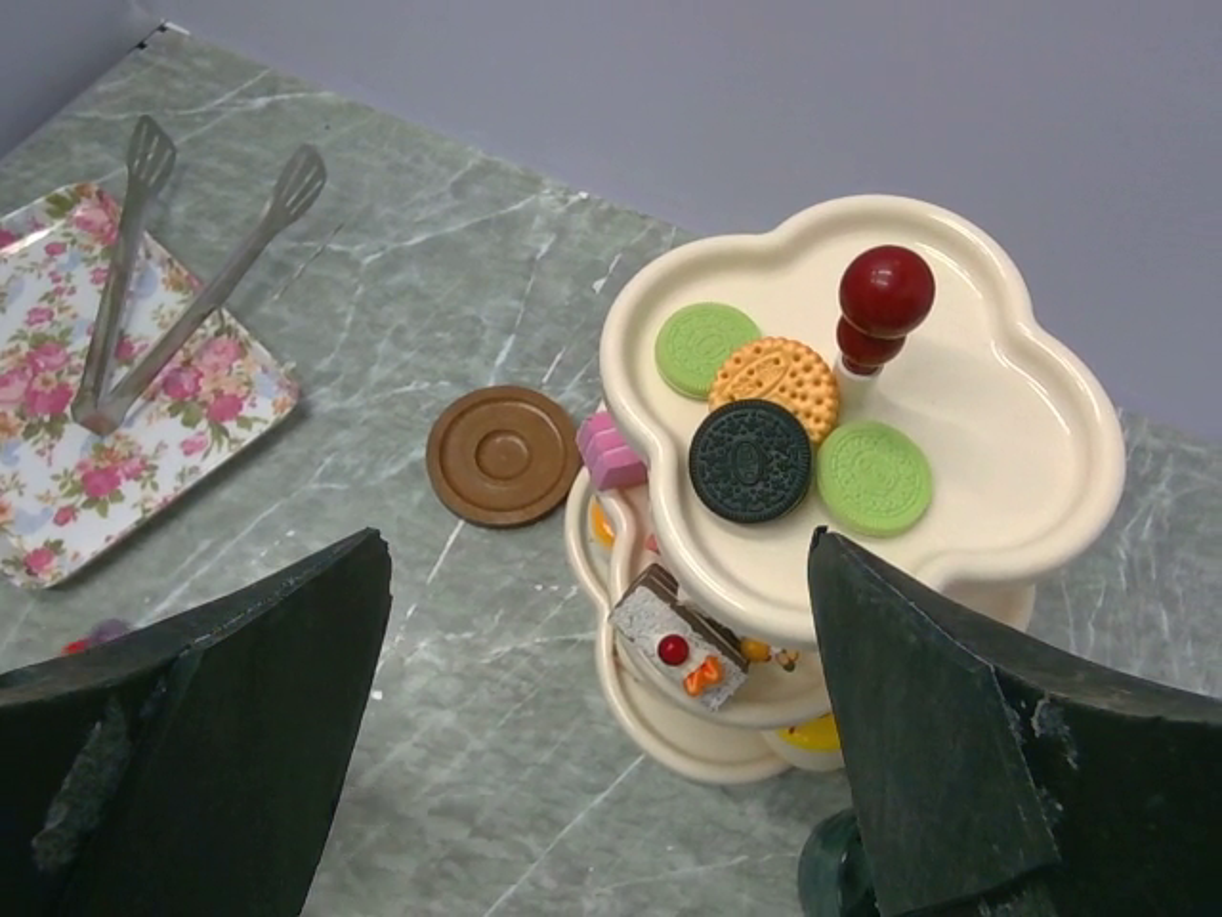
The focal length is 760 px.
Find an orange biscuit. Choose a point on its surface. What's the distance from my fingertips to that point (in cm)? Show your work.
Where the fingertips would meet: at (598, 547), depth: about 14.9 cm
Orange biscuit: at (778, 371), depth: about 28.3 cm
Ahead = object depth - fingertip depth = 28.3 - 14.9 = 13.4 cm
Right of the fingertips: about 6.3 cm
Down from the fingertips: about -4.9 cm
Total distance = sqrt(ahead^2 + right^2 + down^2) = sqrt(13.4^2 + 6.3^2 + (-4.9)^2) = 15.6 cm
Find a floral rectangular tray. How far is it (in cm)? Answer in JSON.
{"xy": [79, 491], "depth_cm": 50.8}
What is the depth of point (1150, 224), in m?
0.495
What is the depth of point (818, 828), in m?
0.445
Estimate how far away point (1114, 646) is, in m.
0.523
